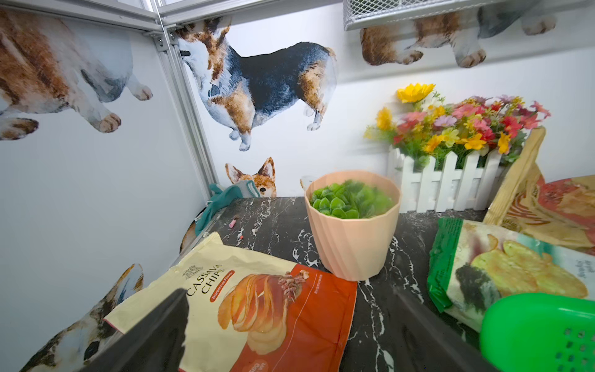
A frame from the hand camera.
<question>Is the cream-and-orange crinkly bag seen at 271,313 further left than the gripper is? Return a boolean.</question>
<answer>True</answer>
<question>Along the tool's pointing axis, how far past the tip is the cream-and-orange crinkly bag seen at 271,313? No need to be exact. Spell it out.</question>
<answer>Eleven centimetres.</answer>
<question>how far forward along the approach axis is the green basket seen at 538,328 relative to the finger tips
No need to be exact. Spell it out.</question>
<answer>Four centimetres.</answer>
<question>For alignment with the green basket seen at 538,328, is a rightward move of the end effector required? Return a boolean.</question>
<answer>True</answer>
<question>Based on the wrist camera, what up or down move of the end effector aligns it with the green basket seen at 538,328? No need to be exact. Spell it out.</question>
<answer>Down nine centimetres.</answer>
<question>If I want the jaws centered on the cream-and-orange crinkly bag seen at 271,313 vertically in the wrist view, how far up or down do I go? No need to be exact. Spell it out.</question>
<answer>Down nineteen centimetres.</answer>
